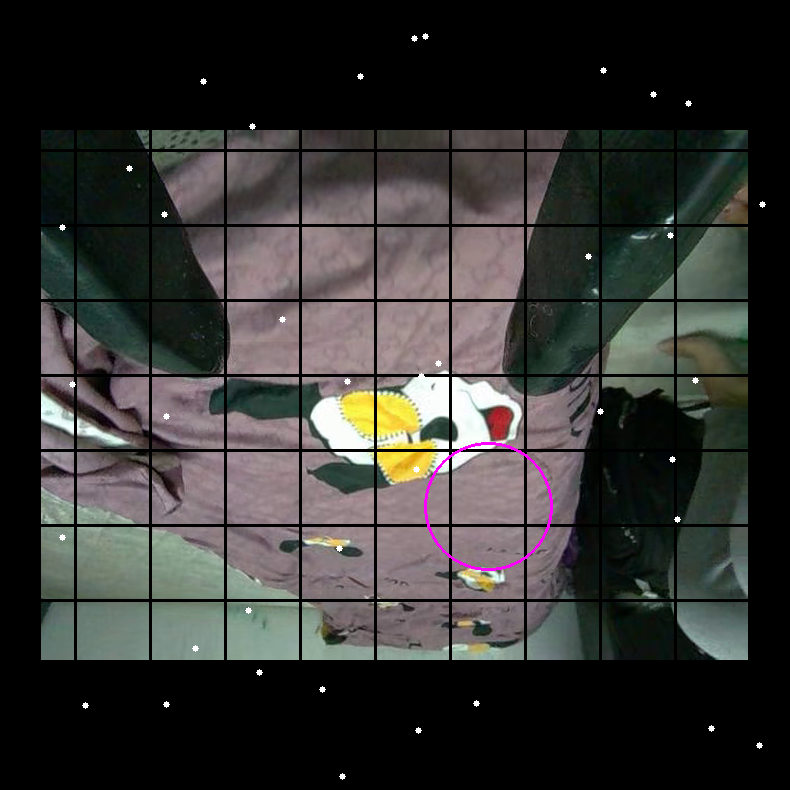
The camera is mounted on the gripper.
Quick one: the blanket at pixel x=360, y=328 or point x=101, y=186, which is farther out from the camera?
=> The blanket at pixel x=360, y=328.
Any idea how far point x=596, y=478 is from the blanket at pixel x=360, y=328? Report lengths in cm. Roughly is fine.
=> Around 92 cm.
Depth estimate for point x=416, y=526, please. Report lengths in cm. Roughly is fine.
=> Around 65 cm.
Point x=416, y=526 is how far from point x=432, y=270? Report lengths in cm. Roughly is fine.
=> Around 48 cm.
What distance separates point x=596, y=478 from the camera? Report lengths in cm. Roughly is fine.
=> Around 102 cm.
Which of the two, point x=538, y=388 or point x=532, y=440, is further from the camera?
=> Point x=532, y=440.
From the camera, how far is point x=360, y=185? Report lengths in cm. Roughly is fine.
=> Around 23 cm.
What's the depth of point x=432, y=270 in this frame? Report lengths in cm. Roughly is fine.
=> Around 24 cm.
